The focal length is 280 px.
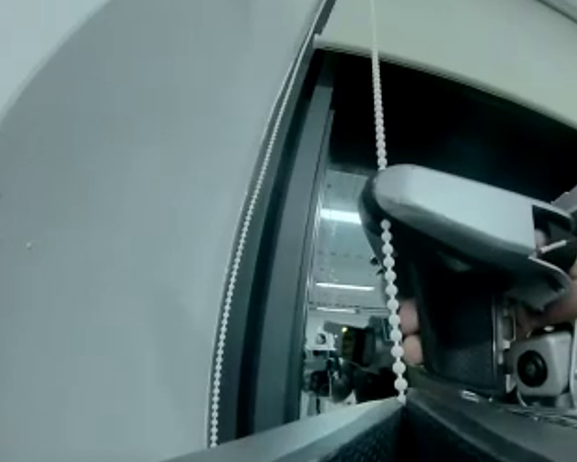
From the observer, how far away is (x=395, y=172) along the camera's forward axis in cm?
10.7

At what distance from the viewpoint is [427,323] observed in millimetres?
124

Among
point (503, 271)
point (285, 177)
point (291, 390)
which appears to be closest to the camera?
point (503, 271)

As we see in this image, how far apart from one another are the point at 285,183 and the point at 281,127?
7.2 cm

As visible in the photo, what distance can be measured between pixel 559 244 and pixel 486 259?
0.138 ft

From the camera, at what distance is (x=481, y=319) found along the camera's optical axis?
0.120m

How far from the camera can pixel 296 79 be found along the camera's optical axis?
1.338ft

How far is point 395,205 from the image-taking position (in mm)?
103

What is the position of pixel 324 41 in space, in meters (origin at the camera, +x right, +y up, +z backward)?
(0.037, 0.298, -0.410)

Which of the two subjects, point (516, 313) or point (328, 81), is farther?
point (328, 81)

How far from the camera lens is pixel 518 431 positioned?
0.149 ft

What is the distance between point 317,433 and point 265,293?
0.246 meters

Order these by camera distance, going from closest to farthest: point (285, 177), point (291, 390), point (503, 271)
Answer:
point (503, 271), point (291, 390), point (285, 177)

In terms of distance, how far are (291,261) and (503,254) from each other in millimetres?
253

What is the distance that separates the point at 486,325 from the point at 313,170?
30.1cm

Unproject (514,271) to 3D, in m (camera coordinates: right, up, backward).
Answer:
(0.097, -0.016, -0.094)

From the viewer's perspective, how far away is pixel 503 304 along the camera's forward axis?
4.65 inches

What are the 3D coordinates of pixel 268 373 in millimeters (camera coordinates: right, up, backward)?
(-27, -145, -280)

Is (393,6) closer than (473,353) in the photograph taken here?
No

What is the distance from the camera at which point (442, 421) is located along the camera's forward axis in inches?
2.54

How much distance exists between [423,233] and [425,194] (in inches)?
0.63

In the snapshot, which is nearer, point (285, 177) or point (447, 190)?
point (447, 190)

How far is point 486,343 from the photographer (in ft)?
0.383
